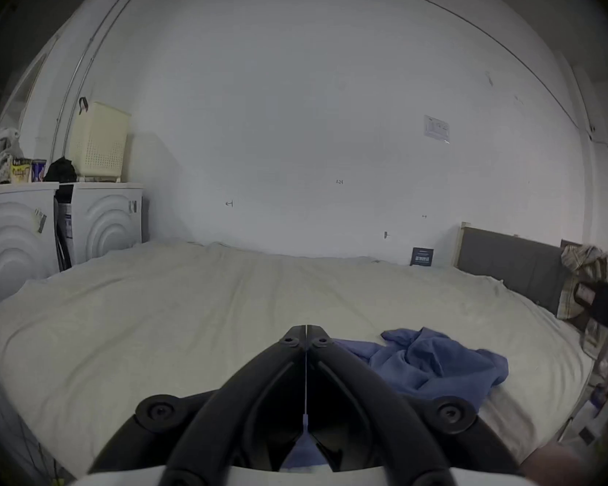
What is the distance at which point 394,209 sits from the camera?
1.215m

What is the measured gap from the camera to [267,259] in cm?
101.7

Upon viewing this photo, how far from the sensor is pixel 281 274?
829mm

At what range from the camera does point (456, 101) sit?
106.5 centimetres

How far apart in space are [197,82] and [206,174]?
2.298ft

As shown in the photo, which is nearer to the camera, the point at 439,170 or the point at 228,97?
the point at 228,97

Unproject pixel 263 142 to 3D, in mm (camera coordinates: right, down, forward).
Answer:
(-238, -595, 1120)

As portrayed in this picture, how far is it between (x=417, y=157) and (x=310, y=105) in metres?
0.762

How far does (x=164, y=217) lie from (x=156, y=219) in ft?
0.261

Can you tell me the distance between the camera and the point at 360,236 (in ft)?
4.061

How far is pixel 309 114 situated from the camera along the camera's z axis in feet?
3.584

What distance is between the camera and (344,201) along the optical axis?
1198 millimetres

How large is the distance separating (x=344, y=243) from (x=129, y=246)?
1.318 m

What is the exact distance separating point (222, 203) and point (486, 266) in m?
1.622

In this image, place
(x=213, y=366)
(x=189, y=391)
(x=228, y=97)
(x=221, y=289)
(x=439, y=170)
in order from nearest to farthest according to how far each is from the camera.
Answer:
(x=189, y=391), (x=213, y=366), (x=221, y=289), (x=228, y=97), (x=439, y=170)

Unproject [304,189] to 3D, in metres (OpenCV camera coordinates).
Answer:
(0.004, -0.312, 1.179)

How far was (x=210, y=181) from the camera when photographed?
1156mm

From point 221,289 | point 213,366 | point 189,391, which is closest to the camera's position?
point 189,391

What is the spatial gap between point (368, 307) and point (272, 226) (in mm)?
772

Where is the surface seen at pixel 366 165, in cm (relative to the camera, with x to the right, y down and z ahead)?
(37.5, -46.7, 116.1)

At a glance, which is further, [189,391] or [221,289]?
[221,289]

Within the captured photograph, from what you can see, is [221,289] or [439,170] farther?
[439,170]

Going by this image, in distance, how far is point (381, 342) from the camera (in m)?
0.438
